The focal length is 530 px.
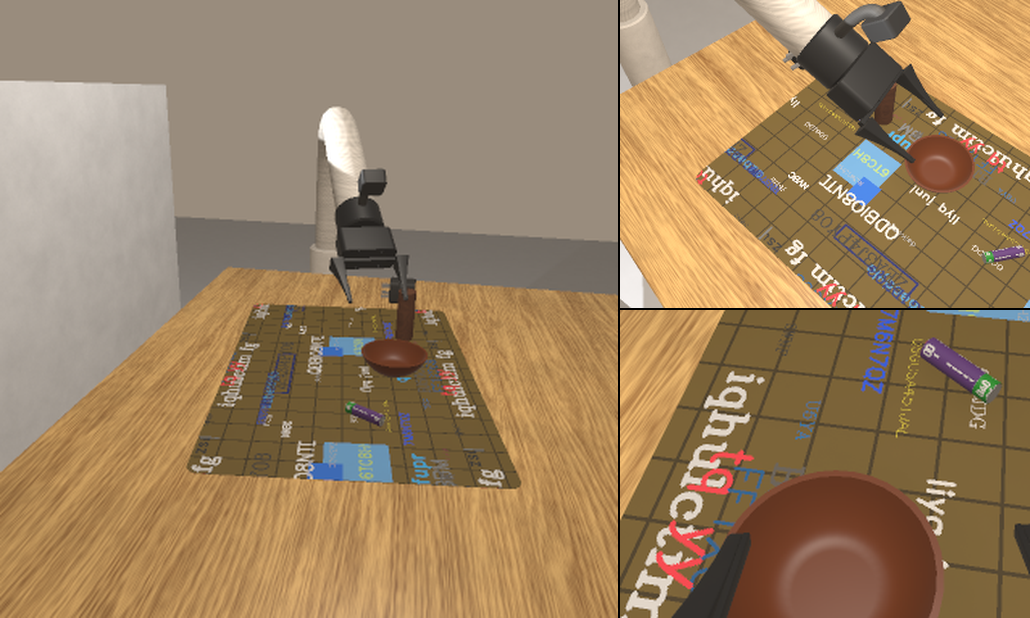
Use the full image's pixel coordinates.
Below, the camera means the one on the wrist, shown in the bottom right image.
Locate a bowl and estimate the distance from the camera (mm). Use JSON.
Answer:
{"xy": [832, 588], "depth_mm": 245}

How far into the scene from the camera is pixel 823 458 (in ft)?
0.933

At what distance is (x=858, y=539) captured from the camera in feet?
0.833

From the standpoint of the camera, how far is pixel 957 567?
9.69 inches

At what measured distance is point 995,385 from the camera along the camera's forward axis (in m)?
0.278

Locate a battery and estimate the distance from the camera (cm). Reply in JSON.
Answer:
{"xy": [960, 369], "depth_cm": 28.8}

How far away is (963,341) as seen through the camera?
1.036 feet

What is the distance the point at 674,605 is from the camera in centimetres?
25.5

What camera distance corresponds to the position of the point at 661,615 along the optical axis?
0.830ft

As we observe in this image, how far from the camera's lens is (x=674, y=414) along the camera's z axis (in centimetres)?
31.1
